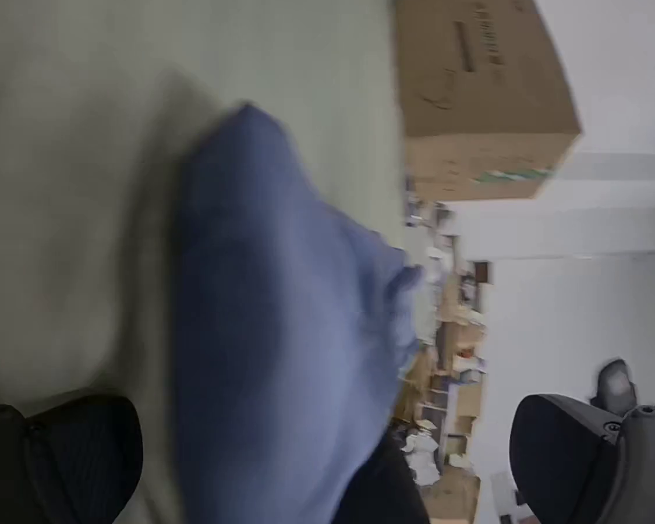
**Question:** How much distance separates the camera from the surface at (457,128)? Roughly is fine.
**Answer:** about 29 in

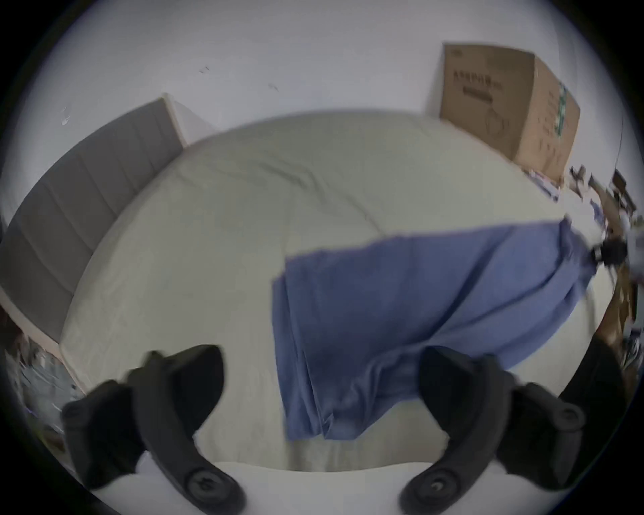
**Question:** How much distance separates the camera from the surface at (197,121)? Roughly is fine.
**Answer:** about 29 in

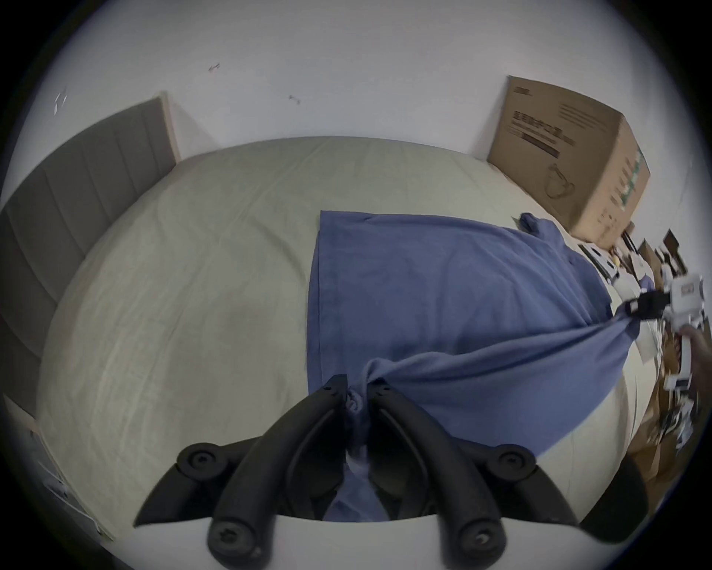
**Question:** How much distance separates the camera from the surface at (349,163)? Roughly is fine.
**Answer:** about 19 in

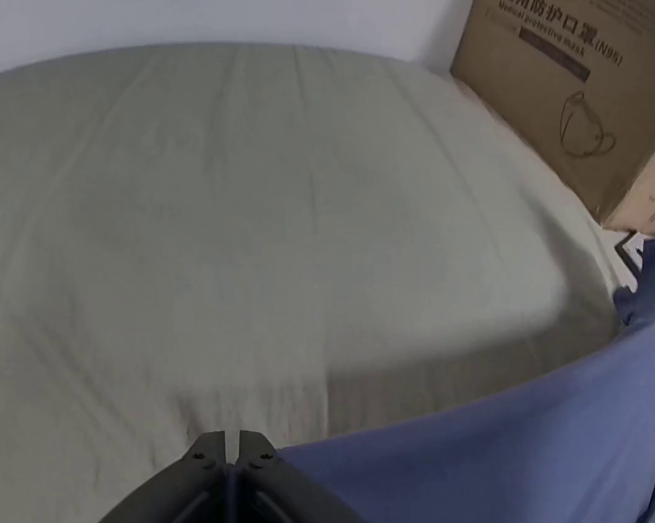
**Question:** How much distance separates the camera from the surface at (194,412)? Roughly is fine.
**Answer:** about 8 in

